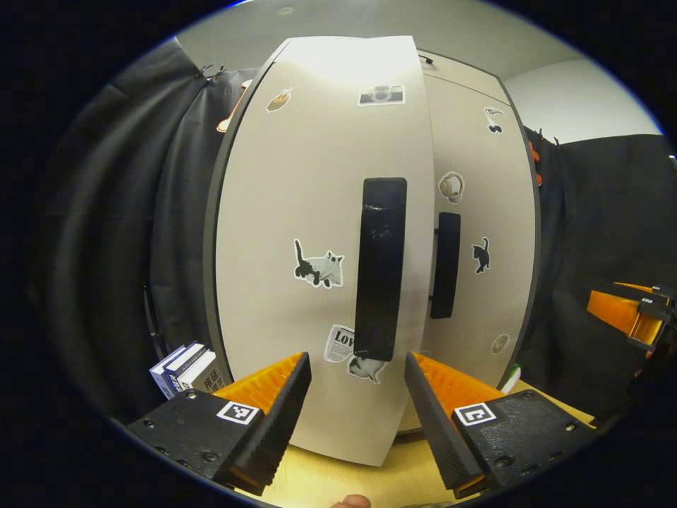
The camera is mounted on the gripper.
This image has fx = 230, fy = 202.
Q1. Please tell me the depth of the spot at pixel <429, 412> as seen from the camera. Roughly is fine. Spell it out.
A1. Seventy-two millimetres

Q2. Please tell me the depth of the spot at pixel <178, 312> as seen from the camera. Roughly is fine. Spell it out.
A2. Five hundred eighty-four millimetres

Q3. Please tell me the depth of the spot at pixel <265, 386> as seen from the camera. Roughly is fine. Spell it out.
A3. Ninety-three millimetres

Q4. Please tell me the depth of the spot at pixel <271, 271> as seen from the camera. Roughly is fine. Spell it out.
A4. One hundred seventy-eight millimetres

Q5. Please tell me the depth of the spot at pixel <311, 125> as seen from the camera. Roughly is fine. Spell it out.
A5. One hundred sixty-five millimetres

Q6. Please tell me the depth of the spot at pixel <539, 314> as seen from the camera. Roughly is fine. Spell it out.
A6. Four hundred seventy-one millimetres

